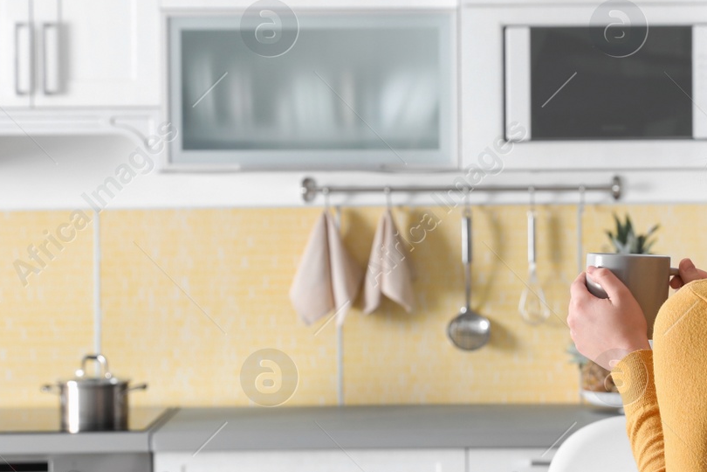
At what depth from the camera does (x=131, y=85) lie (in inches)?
102

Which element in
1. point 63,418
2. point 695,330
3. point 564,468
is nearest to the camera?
point 695,330

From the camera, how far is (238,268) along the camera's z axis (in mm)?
2847

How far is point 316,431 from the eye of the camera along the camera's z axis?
2387 millimetres

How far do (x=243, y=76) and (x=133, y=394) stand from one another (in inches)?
36.4

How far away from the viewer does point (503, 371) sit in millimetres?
2805

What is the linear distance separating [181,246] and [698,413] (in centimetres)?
210

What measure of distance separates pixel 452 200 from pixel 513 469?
0.76 metres

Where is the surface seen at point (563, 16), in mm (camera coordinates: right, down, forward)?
(511, -535, 2476)

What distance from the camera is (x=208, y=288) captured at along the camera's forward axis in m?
2.86

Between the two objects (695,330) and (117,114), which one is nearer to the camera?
(695,330)

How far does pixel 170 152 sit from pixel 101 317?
0.56 metres

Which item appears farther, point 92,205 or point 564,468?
point 92,205

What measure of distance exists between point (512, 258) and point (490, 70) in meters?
0.55

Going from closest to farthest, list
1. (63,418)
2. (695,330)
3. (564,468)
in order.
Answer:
(695,330), (564,468), (63,418)

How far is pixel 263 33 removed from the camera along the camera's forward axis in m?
2.58

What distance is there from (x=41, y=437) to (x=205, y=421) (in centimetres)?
37

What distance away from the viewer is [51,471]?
2.36 metres

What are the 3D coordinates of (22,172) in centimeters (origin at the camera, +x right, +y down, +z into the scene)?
(-89, -17, 290)

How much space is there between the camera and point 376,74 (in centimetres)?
258

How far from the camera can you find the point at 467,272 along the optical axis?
2.79 meters

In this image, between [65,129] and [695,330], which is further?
[65,129]

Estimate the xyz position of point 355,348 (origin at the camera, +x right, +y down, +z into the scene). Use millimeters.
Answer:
(8, 303, 2834)
